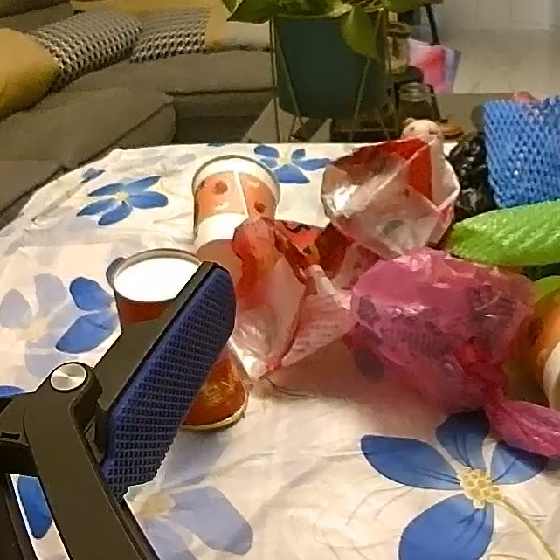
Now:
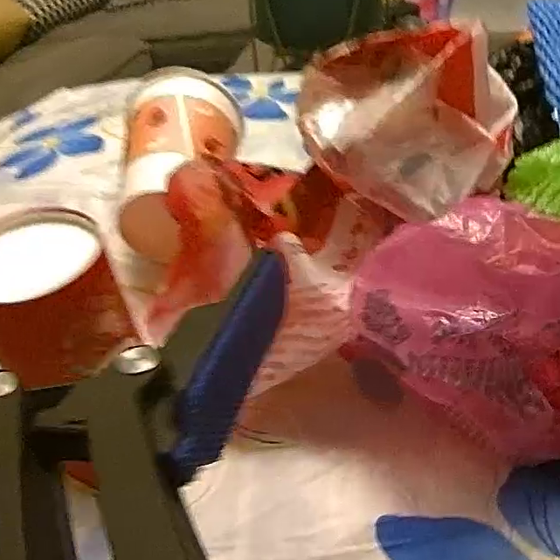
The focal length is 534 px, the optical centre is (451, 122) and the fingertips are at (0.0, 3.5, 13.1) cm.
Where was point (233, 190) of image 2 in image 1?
[283, 240]
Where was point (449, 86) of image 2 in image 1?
[416, 177]
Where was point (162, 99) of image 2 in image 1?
[222, 174]
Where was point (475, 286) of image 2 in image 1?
[415, 295]
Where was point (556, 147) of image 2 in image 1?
[480, 218]
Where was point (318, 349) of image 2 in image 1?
[331, 333]
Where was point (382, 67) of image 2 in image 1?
[373, 164]
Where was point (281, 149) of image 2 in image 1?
[305, 207]
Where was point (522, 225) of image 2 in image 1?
[441, 263]
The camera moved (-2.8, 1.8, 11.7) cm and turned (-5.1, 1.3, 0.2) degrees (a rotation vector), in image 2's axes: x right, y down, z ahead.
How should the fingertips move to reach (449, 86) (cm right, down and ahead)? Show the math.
Same point in image 1: (416, 177)
Lens distortion: small
Corrected for the turn = (416, 177) rotated by (5.1, -1.3, -0.2) degrees = (404, 129)
Disparity in x = 404 - 449 = -45 px
Pixels from centre = 404 - 451 = -47 px
Depth = (focal length * move right - pixels from centre * move ahead) / disparity = (534 * (-2.8) - (-47) * 11.7) / (-45) = (-1495.2 - (-549.9)) / (-45) = -945.3 / (-45) = 21.0 cm
Right of the camera = (x - centre x) * depth / focal length = (449 - 451) * 21.0 / 534 = -0.1 cm
Down from the camera = (y - centre y) * depth / focal length = (86 - 122) * 21.0 / 534 = -1.4 cm
From the fingertips = (right, down, depth) - fingertips = (-0.1, -1.4, 21.0) - (0.0, 3.5, 13.1) = (-0.1, -4.9, 7.9) cm
Would closing now pinch that exact spot? no
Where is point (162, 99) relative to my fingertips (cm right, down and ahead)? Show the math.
Same point in image 1: (222, 174)
Lens distortion: too large to triangulate
Depth by eye: about 24.0 cm
Right of the camera: about -14.6 cm
Down from the camera: about -1.2 cm
From the fingertips = (right, down, depth) - fingertips = (-14.6, -1.2, 24.0) - (0.0, 3.5, 13.1) = (-14.6, -4.7, 10.9) cm
Would closing now pinch that exact spot? no
